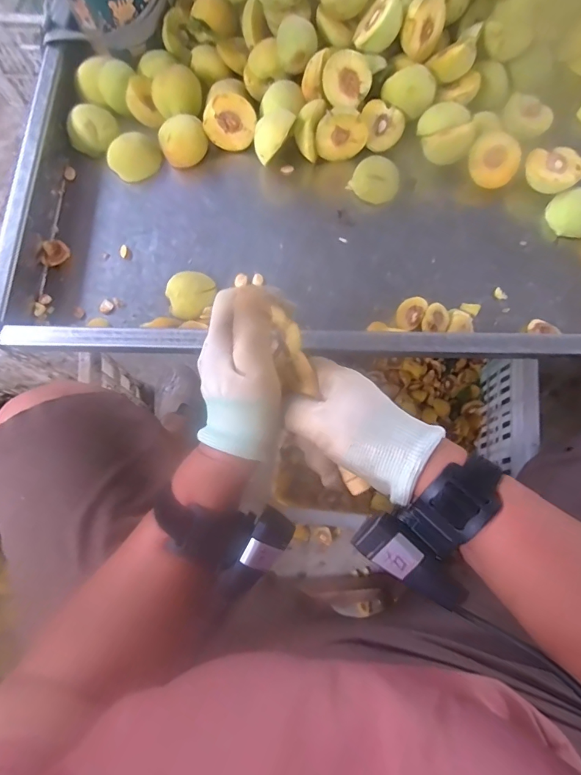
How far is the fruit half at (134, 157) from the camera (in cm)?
52.7
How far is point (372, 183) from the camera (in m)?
0.511
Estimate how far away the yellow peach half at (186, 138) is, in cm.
52.7
